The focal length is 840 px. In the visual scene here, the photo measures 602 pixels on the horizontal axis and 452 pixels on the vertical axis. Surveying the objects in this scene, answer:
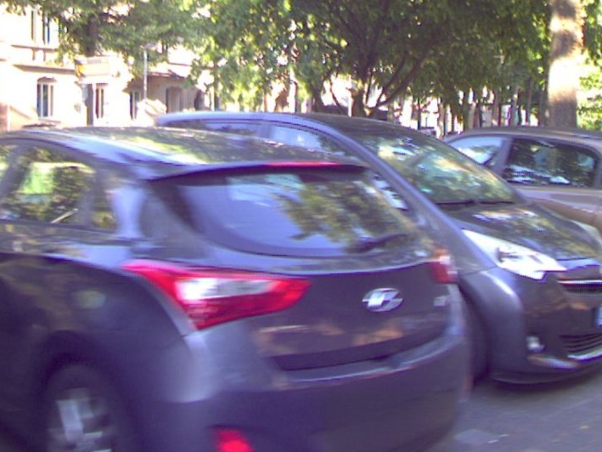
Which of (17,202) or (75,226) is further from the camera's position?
(17,202)

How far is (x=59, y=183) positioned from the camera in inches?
142

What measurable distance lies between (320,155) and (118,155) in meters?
0.81

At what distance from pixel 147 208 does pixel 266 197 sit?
0.51m

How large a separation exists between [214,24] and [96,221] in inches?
538

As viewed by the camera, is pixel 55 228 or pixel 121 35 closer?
pixel 55 228

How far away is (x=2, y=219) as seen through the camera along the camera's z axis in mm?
3711

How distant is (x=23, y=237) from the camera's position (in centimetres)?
352

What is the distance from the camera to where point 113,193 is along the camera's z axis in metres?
3.27

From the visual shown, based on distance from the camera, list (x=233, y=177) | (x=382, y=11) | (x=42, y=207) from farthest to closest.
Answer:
(x=382, y=11) → (x=42, y=207) → (x=233, y=177)

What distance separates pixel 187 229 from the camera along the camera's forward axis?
14.2ft

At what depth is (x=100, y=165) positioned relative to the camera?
134 inches

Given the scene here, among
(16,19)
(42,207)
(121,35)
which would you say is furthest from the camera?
(16,19)

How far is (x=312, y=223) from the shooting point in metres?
3.94

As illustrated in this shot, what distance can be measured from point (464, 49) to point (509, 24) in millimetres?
4552

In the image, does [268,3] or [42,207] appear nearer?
[42,207]

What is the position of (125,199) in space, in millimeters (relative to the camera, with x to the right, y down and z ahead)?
(-669, -95, 3136)

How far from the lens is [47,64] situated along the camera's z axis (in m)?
42.6

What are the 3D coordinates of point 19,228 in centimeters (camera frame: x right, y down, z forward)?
(-124, 2, 358)

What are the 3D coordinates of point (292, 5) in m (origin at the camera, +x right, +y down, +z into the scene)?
(-0.18, -3.86, 15.20)

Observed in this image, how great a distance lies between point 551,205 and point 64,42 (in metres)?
36.4

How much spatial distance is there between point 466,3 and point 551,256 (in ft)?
40.6

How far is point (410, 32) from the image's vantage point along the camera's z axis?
18.0 m
